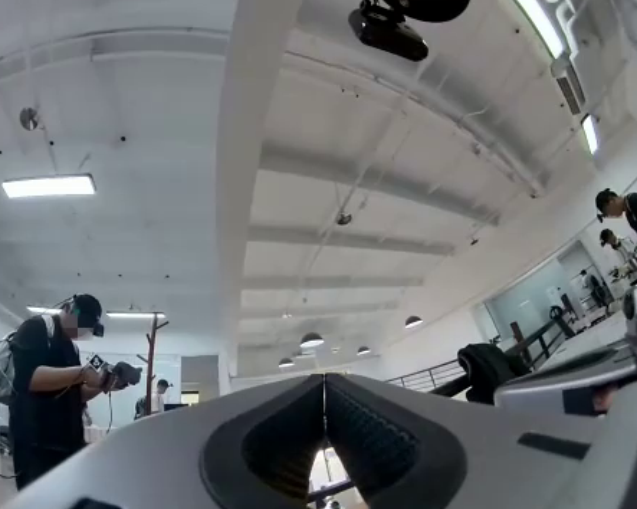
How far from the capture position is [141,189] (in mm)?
2494

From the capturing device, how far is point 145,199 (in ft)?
8.659

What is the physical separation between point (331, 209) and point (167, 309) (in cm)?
492.3

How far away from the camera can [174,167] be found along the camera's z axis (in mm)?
2423

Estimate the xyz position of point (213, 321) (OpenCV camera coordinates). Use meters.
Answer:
(-2.837, 1.766, 5.372)

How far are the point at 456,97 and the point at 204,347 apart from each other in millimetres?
6836

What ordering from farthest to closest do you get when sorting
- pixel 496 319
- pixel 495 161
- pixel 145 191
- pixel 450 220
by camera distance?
pixel 496 319, pixel 450 220, pixel 495 161, pixel 145 191

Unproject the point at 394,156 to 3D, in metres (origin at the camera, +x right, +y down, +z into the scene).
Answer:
(1.044, -1.382, 2.811)

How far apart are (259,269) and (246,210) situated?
11.655ft

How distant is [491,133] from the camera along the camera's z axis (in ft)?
7.951

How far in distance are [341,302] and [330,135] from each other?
193.75 inches

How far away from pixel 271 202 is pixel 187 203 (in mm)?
1243

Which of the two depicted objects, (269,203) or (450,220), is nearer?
(269,203)

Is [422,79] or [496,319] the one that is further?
[496,319]

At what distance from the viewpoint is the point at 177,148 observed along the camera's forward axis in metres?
2.240

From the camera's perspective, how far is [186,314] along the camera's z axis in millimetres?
5174

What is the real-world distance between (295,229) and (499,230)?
5.377 metres

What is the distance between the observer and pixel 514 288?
5.076 m

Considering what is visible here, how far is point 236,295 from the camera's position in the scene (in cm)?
205.2

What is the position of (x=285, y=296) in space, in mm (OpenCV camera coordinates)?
(-861, 1094, 5521)

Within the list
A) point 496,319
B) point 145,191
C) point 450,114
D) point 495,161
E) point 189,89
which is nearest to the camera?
point 189,89

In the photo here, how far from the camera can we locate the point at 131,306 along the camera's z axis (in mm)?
4647

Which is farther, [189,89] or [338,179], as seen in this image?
[338,179]
